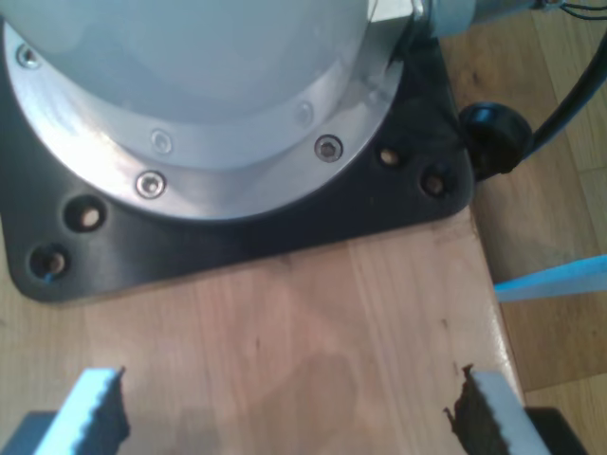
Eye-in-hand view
| closer: pixel column 277, row 52 or pixel column 128, row 181 | Pixel column 277, row 52 |
| closer: pixel column 519, row 428 or pixel column 333, row 396 | Pixel column 519, row 428 |
| closer: pixel column 216, row 29 or the wooden bench at pixel column 313, row 313 | Pixel column 216, row 29 |
| closer: pixel column 593, row 20 or pixel column 41, row 151 | Pixel column 41, row 151 |
| distance from the black arm base plate at pixel column 247, row 237 to the wooden bench at pixel column 313, row 313 | 0.035 metres |
| the black arm base plate at pixel column 247, row 237 observed depth | 0.168 metres |
| straight-line distance pixel column 41, row 151 to pixel column 128, row 181 | 0.038 metres |
